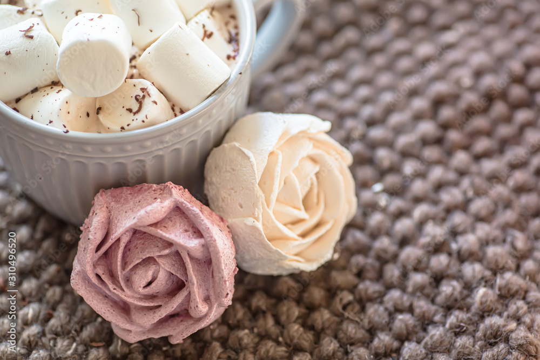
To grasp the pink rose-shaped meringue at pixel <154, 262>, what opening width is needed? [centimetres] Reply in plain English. About 5.3 centimeters across.
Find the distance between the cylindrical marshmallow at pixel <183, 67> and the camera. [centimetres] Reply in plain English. Roughly 24.3 centimeters.
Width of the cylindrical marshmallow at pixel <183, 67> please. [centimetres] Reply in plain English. Around 2.1 centimeters across.
